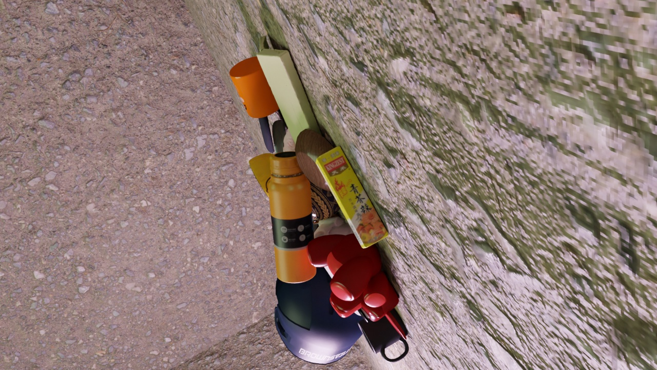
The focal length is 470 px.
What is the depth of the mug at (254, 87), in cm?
95.4
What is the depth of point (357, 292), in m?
0.769
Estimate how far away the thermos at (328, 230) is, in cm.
97.2
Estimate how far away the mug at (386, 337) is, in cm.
95.9
